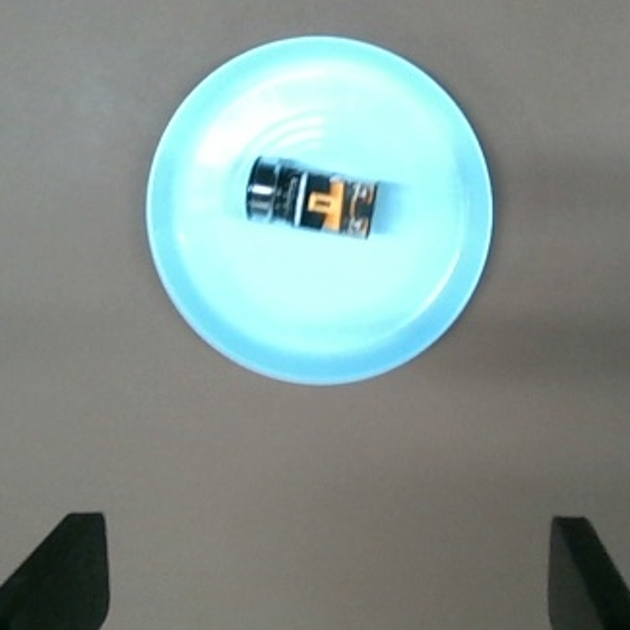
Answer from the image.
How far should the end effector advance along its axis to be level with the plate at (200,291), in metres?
0.257 m or so.
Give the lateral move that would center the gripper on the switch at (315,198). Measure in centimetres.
2.1 cm left, more or less.
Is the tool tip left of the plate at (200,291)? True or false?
False
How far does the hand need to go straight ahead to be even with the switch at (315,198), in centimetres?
Close to 22.8 cm.
